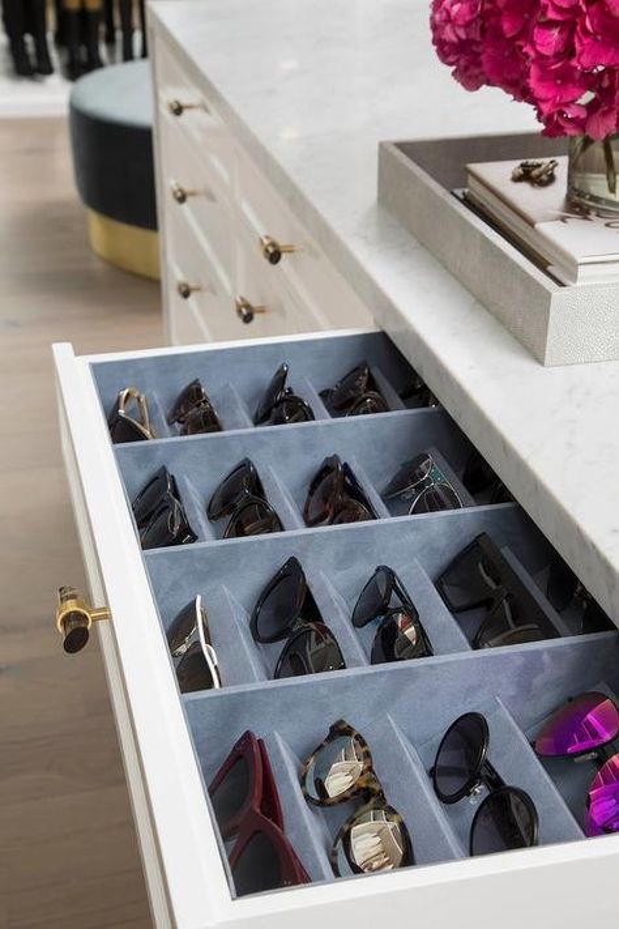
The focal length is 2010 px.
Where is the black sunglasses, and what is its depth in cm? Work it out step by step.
Pixel: (477, 775)
Opposite edges: (449, 727), (515, 847)
Size in pixels = √((515 − 449)² + (847 − 727)²) = 137 px
Real size ≈ 12.2 cm
Depth = focal length × real size / size in pixels = 2010 × 12.2 / 137 = 179.0 cm
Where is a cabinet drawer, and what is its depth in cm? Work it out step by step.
Pixel: (299, 260)
Opposite edges: (238, 152), (349, 324)
Size in pixels = √((349 − 238)² + (324 − 152)²) = 205 px
Real size ≈ 28.9 cm
Depth = focal length × real size / size in pixels = 2010 × 28.9 / 205 = 283.4 cm
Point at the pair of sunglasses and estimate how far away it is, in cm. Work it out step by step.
Pixel: (253, 821)
Opposite edges: (237, 742), (270, 889)
Size in pixels = √((270 − 237)² + (889 − 742)²) = 151 px
Real size ≈ 13.0 cm
Depth = focal length × real size / size in pixels = 2010 × 13.0 / 151 = 173.0 cm
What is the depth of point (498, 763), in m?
1.843
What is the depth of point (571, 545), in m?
1.849
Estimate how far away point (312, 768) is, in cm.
181.6
